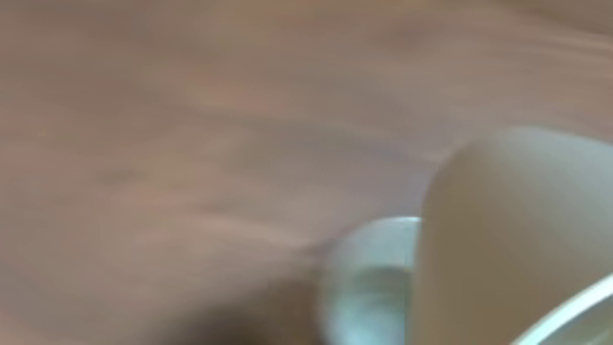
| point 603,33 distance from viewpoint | 22.9 inches. |
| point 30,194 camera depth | 21.0 inches. |
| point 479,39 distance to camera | 22.9 inches. |
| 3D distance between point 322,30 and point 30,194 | 10.0 inches. |
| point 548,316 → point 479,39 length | 21.3 inches. |
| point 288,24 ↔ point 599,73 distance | 10.5 inches. |
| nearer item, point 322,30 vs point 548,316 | Point 548,316. |
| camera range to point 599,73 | 22.5 inches. |
